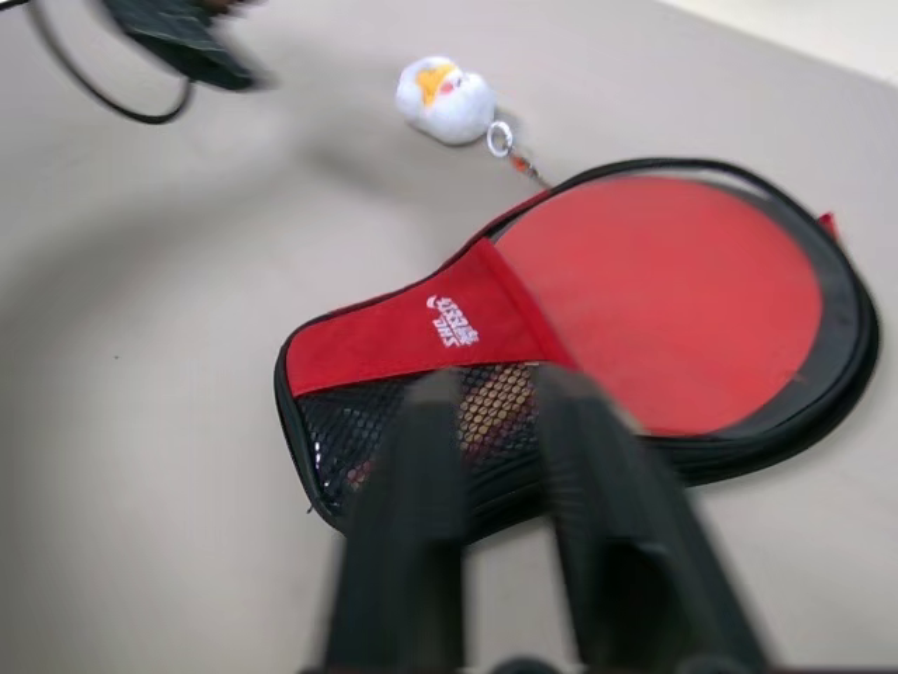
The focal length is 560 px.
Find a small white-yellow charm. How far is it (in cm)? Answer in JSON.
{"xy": [446, 98], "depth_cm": 34.1}
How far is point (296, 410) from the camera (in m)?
0.236
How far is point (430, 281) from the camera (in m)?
0.276
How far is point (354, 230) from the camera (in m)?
0.321
